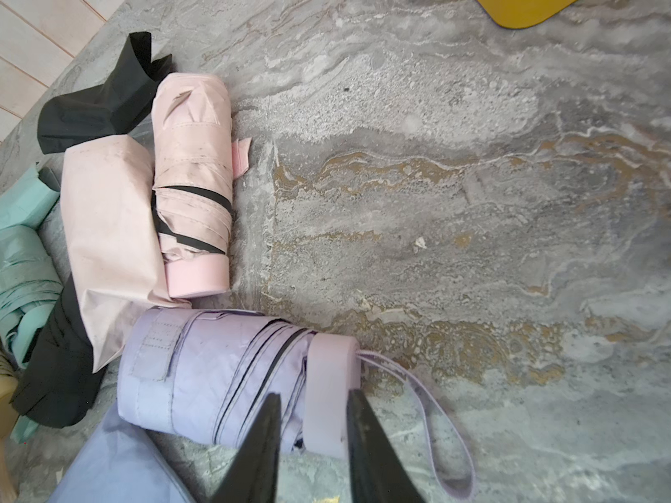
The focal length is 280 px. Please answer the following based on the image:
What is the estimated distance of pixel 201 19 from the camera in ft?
0.955

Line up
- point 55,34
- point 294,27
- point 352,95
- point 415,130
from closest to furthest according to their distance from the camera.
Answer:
point 415,130 < point 352,95 < point 294,27 < point 55,34

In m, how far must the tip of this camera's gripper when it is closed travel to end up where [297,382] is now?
0.040

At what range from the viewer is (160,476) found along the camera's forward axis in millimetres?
178

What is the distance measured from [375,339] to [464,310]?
5.0 centimetres

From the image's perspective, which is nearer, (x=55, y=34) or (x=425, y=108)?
(x=425, y=108)

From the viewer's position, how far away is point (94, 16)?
0.373 meters

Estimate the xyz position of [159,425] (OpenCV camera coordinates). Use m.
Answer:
(-0.107, 0.098, 0.164)

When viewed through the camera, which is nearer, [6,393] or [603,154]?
[603,154]

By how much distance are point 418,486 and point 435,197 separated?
14.2 centimetres

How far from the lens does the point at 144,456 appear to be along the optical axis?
184 millimetres

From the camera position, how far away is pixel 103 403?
0.230m

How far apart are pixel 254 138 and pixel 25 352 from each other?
267 millimetres

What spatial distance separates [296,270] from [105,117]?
260 millimetres

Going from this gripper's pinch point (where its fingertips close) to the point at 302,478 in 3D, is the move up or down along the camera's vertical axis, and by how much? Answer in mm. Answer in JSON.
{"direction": "down", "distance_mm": 73}

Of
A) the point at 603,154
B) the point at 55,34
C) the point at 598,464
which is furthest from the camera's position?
the point at 55,34

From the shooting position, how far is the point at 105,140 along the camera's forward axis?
0.219 metres

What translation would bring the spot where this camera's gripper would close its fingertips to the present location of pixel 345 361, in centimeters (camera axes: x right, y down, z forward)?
(1.0, -0.3, 3.4)

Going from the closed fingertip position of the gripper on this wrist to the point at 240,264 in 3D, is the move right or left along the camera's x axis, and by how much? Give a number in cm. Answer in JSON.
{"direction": "left", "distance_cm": 6.7}

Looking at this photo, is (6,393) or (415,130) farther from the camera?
(6,393)

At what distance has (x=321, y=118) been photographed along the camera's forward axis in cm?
21.0

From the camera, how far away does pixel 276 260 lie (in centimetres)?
19.9

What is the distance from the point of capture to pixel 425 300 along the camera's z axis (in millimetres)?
160

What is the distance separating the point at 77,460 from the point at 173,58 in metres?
0.352

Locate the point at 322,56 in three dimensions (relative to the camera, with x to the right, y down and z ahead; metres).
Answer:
(-0.011, -0.144, 0.221)

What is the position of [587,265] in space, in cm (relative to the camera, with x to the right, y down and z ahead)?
(11.7, 0.6, 14.0)

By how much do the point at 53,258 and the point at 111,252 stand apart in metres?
0.197
